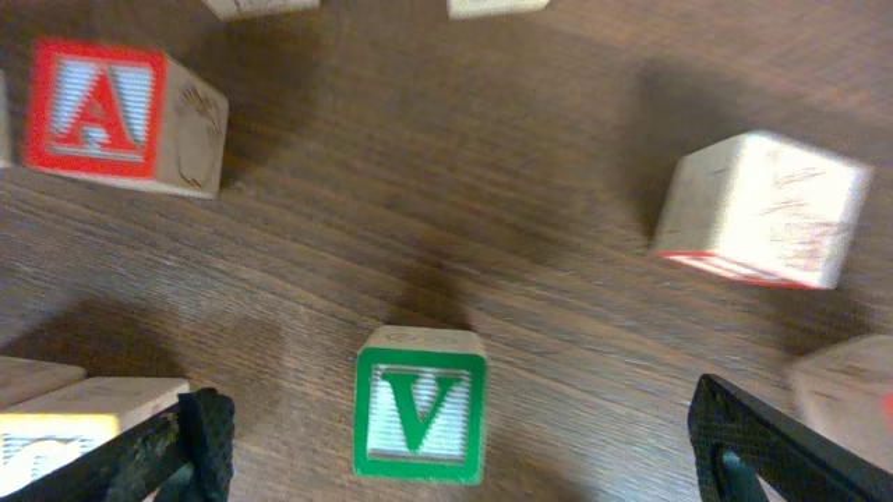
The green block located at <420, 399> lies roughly 1 cm from the fingertips.
